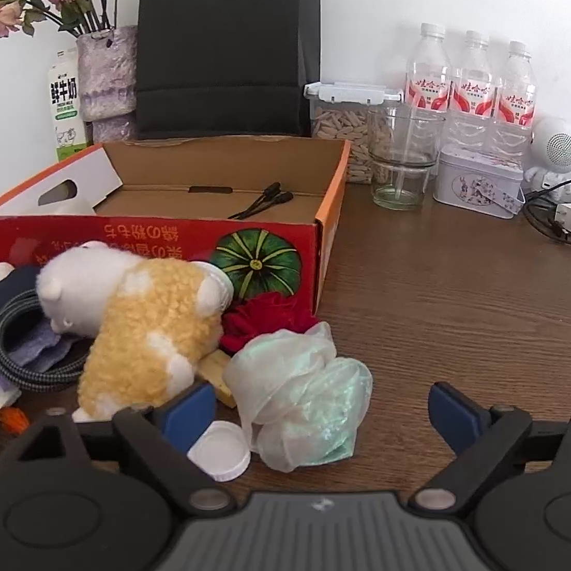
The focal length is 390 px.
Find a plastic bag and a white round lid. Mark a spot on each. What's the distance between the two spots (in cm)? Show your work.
Plastic bag: pixel (301, 399), depth ≈ 14.8 cm
White round lid: pixel (220, 450), depth ≈ 16.5 cm
Gap across the image ≈ 5.0 cm
Depth gap = 16.5 - 14.8 = 1.7 cm
Distance = √(gap across the image² + depth gap²) = √(5.0² + 1.7²) = 5.3 cm
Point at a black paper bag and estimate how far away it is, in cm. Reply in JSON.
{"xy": [229, 28], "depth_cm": 39.1}
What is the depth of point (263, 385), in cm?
15.1
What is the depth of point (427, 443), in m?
0.182
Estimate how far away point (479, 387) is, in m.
0.212
